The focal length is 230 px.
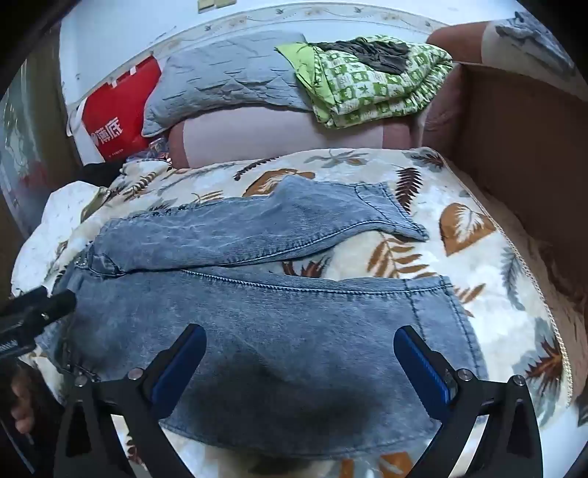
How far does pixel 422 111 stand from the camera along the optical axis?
0.484 metres

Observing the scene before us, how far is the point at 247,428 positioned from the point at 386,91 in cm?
66.5

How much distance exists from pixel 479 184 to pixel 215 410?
690 mm

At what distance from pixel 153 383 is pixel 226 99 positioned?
706 mm

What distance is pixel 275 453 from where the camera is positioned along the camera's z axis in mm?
100

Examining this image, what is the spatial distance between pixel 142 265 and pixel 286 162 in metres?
0.393

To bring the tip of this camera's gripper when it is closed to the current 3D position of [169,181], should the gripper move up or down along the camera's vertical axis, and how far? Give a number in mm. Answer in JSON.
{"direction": "up", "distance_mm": 203}

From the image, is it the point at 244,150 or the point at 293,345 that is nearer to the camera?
the point at 293,345

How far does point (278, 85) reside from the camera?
49.1 cm

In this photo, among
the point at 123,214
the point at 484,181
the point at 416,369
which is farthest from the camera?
the point at 484,181

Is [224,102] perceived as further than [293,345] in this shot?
Yes

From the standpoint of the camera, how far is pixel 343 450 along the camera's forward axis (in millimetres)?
99

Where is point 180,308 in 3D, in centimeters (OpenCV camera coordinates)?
(-10.8, 4.6, 18.8)

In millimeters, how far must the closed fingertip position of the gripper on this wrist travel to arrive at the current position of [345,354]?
53

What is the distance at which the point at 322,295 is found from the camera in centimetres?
19.6

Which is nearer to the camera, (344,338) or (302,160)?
(344,338)

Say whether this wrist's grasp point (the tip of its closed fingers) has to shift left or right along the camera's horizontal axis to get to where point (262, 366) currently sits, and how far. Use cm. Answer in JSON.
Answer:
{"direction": "left", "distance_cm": 2.7}

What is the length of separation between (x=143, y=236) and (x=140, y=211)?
0.131 meters

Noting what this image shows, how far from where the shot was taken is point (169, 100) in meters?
0.504

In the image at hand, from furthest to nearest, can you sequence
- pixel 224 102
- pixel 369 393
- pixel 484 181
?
1. pixel 224 102
2. pixel 484 181
3. pixel 369 393

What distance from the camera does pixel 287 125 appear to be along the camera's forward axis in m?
0.563

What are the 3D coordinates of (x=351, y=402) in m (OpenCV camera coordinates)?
(0.035, 0.094, 0.124)

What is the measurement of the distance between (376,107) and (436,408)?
0.626 meters

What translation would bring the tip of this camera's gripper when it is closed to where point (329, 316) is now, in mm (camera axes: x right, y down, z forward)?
(24, 11, 51)

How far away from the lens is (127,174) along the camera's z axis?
457 mm

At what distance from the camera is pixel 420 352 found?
0.080 meters

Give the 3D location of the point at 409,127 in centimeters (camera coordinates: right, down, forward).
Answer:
(33.4, -39.2, 53.7)
